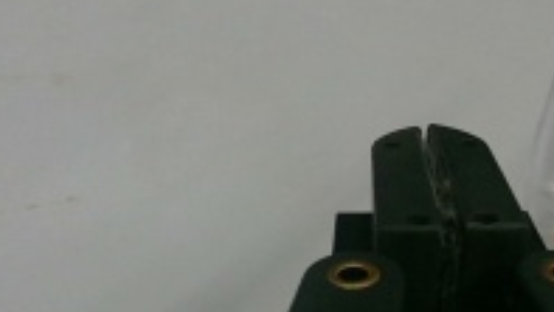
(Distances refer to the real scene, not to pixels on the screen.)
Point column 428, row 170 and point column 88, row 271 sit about 6.8 inches from each other.
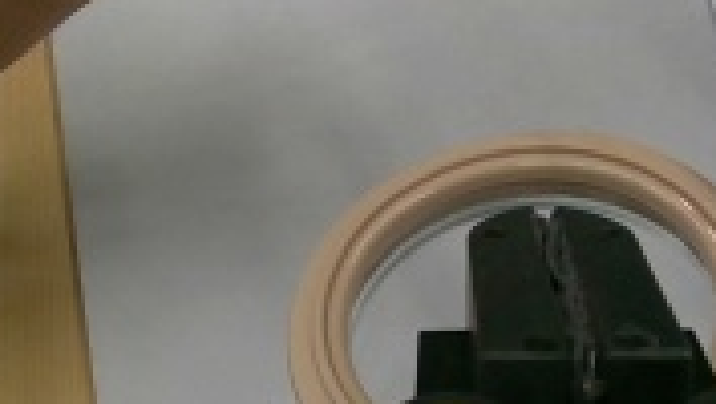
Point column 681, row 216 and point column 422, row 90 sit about 7.6 inches from each other.
